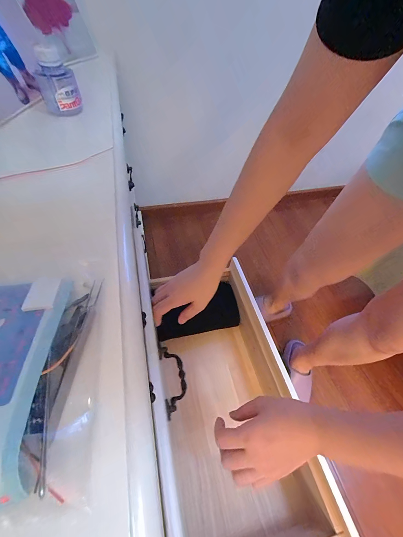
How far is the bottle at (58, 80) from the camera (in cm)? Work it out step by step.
Edges: (44, 44), (68, 116)
Actual size: about 11.8 cm
Size in pixels = sqrt((68 - 44)^2 + (116 - 44)^2) = 76 px
Focal length: about 230 px
Distance = focal length * actual size / size in pixels = 230 * 11.8 / 76 = 35.7 cm
